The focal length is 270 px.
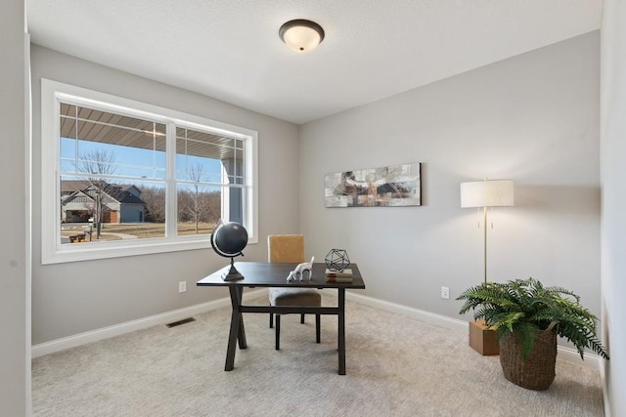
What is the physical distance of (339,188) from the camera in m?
3.89

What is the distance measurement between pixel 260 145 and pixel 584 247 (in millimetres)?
3697

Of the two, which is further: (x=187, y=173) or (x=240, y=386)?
(x=187, y=173)

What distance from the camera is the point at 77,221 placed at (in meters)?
2.63

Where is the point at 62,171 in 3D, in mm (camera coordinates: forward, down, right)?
(2498, -342, -2306)

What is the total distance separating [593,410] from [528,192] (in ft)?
5.19

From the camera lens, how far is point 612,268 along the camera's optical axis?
1.43 meters

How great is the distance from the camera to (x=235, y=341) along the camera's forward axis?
2.13 meters

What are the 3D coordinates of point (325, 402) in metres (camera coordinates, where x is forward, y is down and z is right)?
(1.75, 1.26, 0.08)

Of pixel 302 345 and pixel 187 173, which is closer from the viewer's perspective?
pixel 302 345

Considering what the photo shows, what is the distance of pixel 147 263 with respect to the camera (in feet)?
9.65

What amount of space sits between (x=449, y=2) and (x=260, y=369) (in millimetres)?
2991

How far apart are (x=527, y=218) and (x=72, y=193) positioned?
4.22 meters

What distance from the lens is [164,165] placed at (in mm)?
3168

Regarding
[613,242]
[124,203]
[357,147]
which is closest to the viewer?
[613,242]

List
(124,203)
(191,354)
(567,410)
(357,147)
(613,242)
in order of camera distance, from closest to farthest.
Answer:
(613,242) → (567,410) → (191,354) → (124,203) → (357,147)

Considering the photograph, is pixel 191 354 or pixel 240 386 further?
pixel 191 354

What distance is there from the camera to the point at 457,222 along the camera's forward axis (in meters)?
2.86

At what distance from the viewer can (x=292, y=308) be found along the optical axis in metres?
2.19

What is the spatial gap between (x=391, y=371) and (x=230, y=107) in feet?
11.5

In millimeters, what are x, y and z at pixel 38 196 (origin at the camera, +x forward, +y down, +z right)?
(2303, -99, -2325)

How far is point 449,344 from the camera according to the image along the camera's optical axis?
251cm

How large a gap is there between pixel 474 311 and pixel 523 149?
1.59 meters
